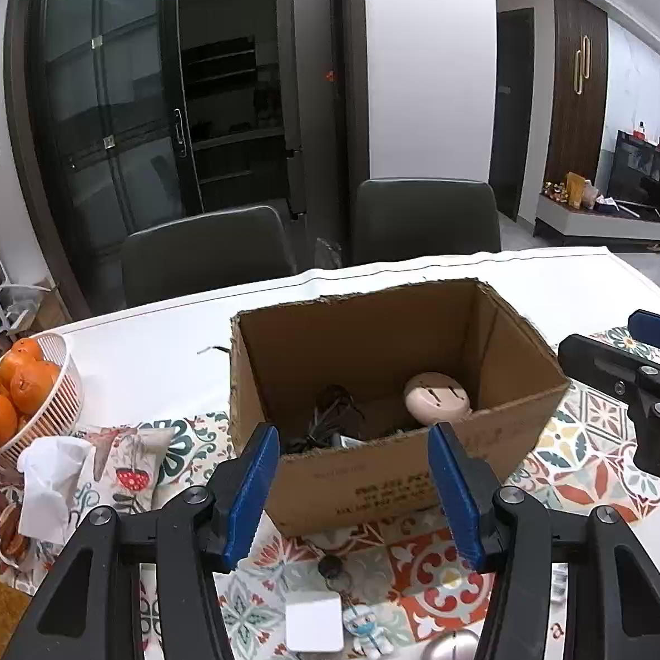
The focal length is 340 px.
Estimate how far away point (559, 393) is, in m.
0.204
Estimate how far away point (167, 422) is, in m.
0.372
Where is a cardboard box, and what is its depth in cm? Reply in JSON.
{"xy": [361, 343], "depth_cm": 32.5}
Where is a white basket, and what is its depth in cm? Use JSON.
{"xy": [61, 406], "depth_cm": 32.8}
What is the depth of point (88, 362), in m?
0.456
